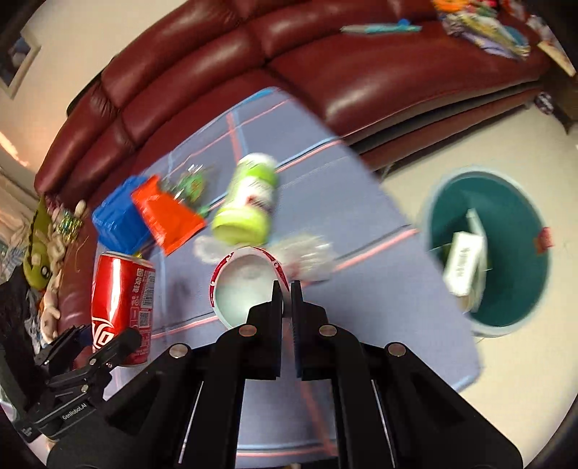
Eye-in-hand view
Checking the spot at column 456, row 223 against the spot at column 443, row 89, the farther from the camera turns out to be the spot at column 443, row 89.
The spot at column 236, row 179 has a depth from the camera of 0.235 m.
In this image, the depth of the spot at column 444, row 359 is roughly 0.127 m.
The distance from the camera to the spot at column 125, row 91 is 0.680 m.
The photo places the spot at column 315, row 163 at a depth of 0.266 m.
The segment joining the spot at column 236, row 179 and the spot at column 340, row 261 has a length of 0.141 m.
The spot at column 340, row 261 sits 0.203 m from the camera.
